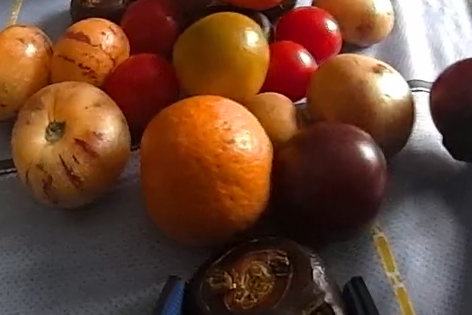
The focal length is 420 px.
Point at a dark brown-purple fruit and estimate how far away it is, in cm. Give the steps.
Pixel: (328, 185)
Opposite edges: (329, 122), (329, 241)
Size in the image = 241 − 122 = 119 px
True size ≈ 3.8 cm
Depth = focal length × true size ÷ size in the image = 420 × 3.8 ÷ 119 = 13.4 cm
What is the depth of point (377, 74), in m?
0.15
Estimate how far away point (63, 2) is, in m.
0.22
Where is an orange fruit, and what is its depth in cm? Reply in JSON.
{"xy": [204, 152], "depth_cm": 11.3}
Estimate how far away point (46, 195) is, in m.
0.13
